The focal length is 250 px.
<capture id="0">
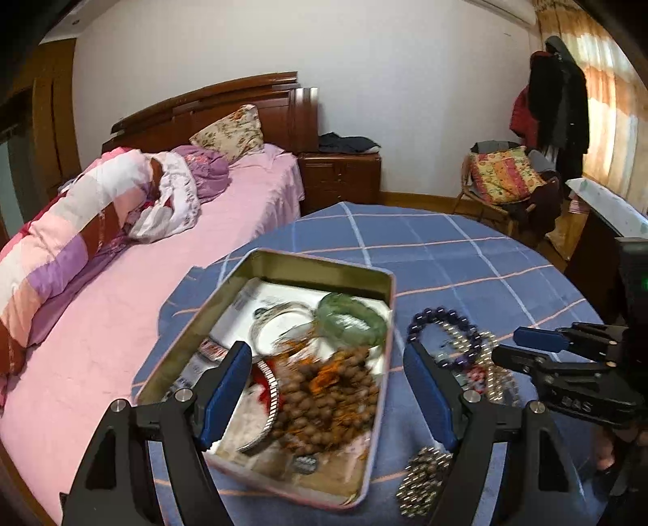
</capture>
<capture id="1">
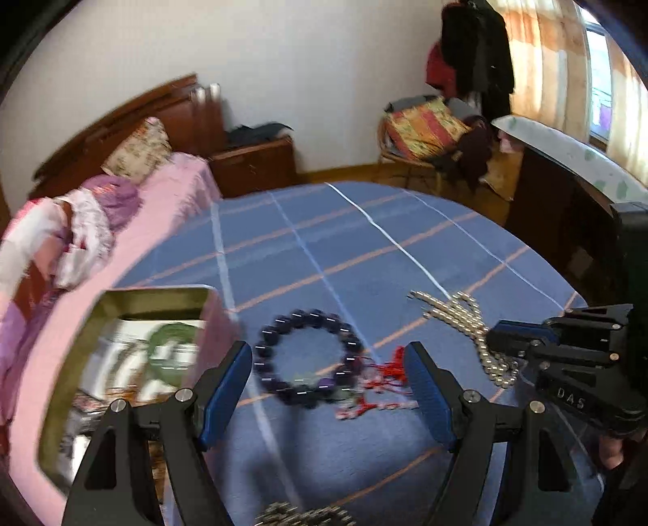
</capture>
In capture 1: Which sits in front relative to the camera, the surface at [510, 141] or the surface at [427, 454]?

The surface at [427, 454].

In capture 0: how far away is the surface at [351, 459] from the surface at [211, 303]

6.4 inches.

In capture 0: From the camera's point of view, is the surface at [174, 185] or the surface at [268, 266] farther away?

The surface at [174, 185].

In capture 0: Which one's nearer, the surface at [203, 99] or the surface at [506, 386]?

The surface at [506, 386].

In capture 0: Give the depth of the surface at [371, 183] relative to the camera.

59.5 inches.

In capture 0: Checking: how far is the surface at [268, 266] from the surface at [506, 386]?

10.7 inches.

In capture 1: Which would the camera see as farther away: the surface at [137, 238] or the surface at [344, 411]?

The surface at [137, 238].

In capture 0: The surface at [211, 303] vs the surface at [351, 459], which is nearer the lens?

The surface at [351, 459].

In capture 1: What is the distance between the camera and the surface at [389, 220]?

11.6 inches.

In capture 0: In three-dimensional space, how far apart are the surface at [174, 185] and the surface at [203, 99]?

46.3 inches.

